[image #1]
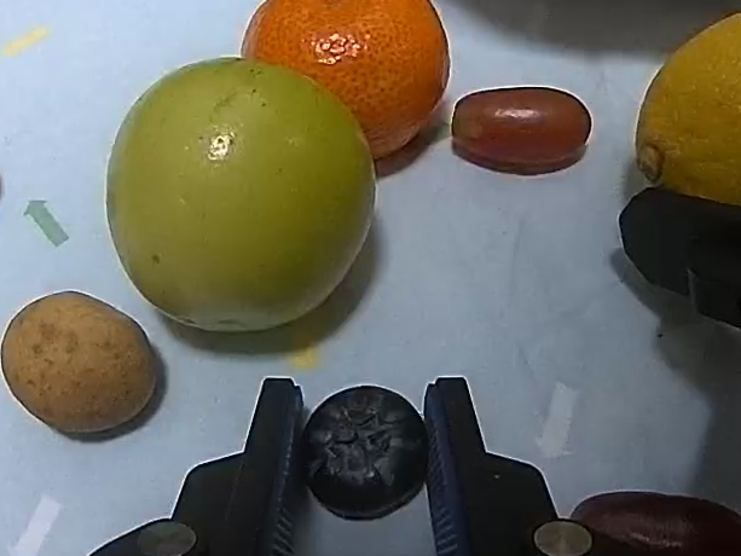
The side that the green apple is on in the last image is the left.
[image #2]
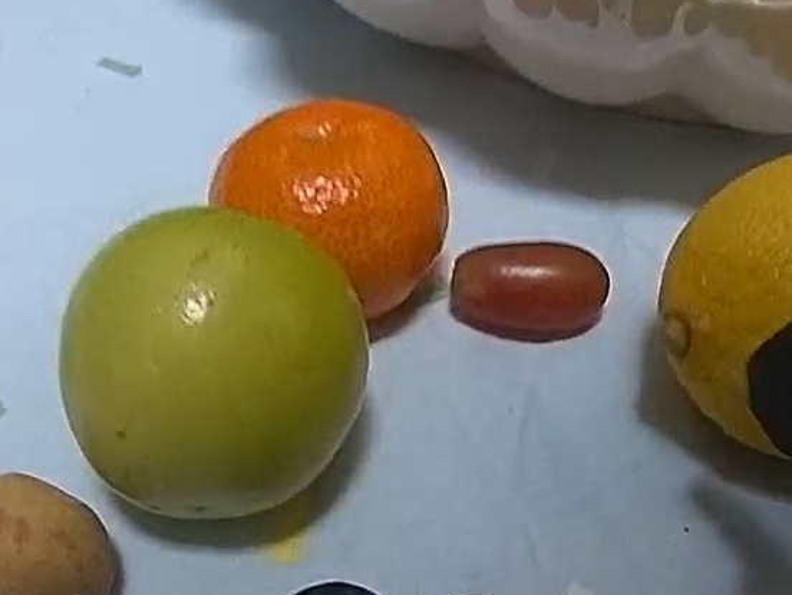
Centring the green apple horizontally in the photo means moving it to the right.
